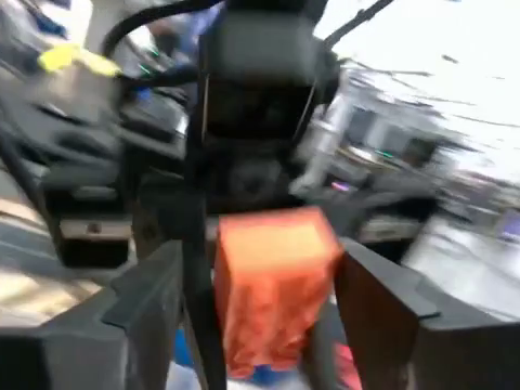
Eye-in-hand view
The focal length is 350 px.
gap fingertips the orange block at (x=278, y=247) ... 1.2 centimeters
